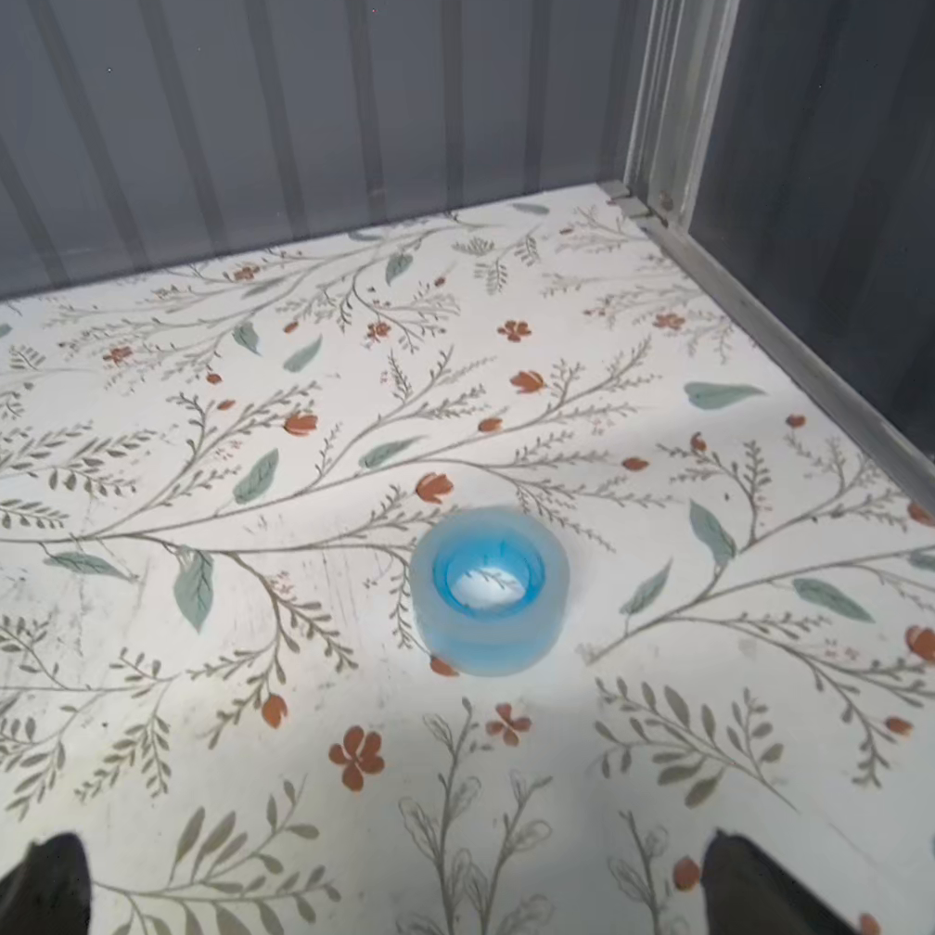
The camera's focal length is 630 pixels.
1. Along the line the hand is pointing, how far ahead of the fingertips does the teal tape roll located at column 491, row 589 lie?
about 0.115 m
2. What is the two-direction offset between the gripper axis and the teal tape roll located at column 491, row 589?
0.033 m right, 0.029 m down
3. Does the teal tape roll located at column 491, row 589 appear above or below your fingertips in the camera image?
above
